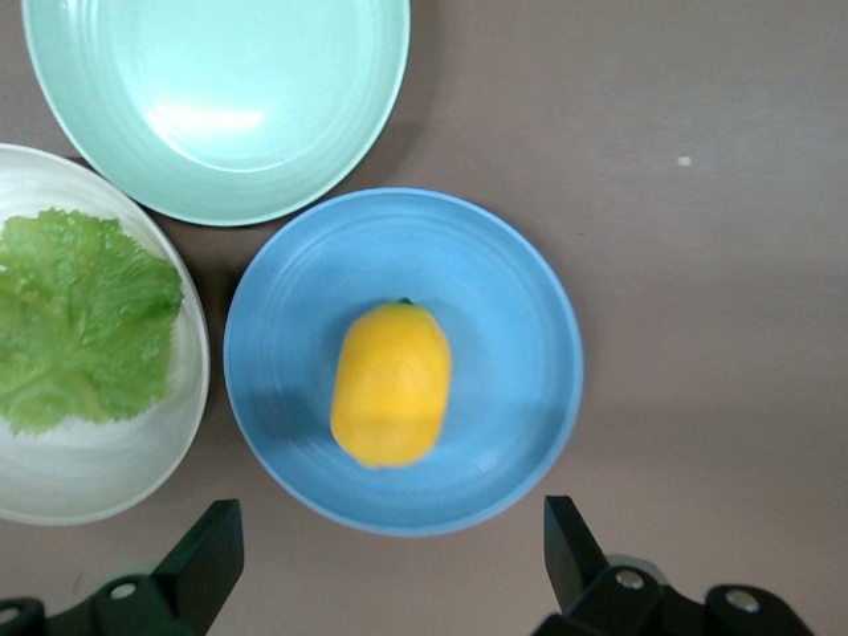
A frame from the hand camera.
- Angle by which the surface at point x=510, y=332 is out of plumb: 77°
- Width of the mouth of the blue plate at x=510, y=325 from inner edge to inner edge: 19.0 centimeters
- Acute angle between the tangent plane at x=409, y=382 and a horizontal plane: 22°
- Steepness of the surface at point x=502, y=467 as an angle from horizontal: 30°
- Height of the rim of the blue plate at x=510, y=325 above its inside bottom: 2.0 centimeters
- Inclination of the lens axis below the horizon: 78°
